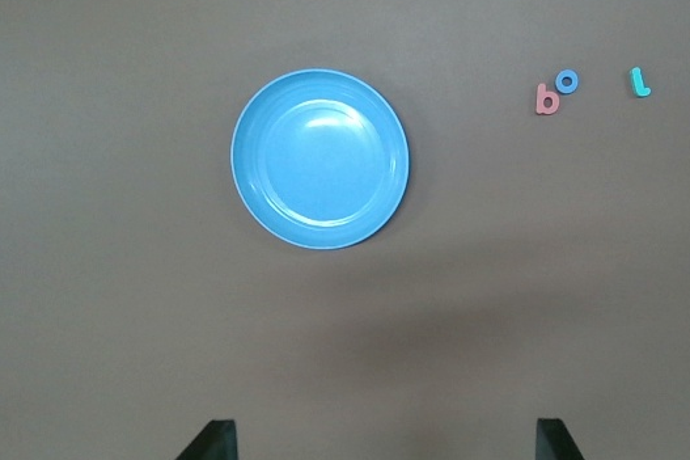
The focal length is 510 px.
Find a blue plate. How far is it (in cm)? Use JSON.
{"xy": [318, 150], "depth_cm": 57.5}
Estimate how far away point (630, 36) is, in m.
0.551
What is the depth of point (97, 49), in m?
0.563
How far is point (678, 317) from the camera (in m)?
0.613
